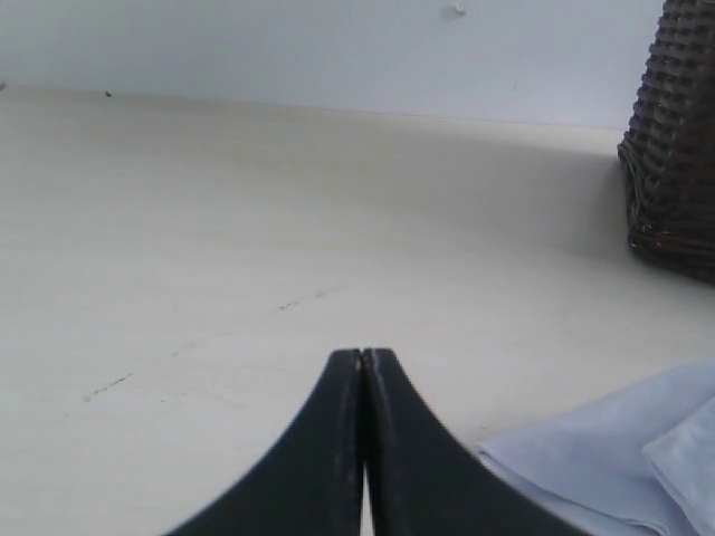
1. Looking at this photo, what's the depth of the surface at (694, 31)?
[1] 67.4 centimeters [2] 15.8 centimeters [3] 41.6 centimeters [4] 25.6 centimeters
[3] 41.6 centimeters
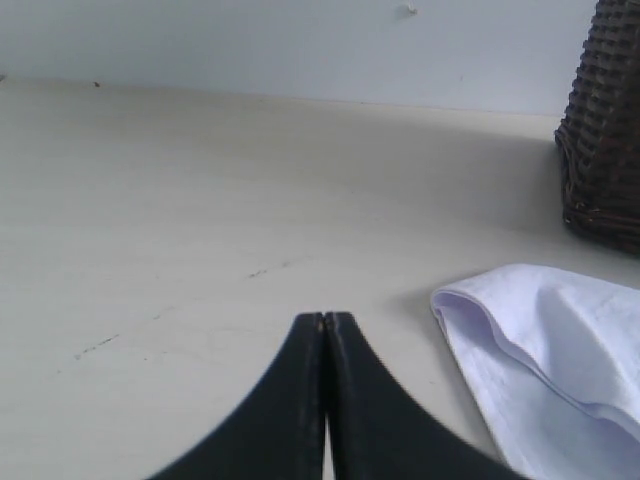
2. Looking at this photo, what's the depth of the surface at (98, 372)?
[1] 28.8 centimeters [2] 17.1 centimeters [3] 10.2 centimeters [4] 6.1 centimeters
[1] 28.8 centimeters
